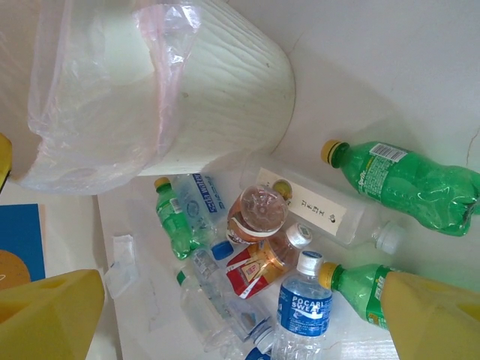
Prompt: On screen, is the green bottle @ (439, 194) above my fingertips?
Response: Yes.

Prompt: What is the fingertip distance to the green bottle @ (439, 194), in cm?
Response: About 23 centimeters.

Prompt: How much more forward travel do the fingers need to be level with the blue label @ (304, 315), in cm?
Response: Still 16 centimeters.

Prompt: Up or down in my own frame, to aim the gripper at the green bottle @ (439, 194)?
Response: It's down.

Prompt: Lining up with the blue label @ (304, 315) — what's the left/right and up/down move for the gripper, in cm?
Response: Jog 7 centimeters right and 22 centimeters down.

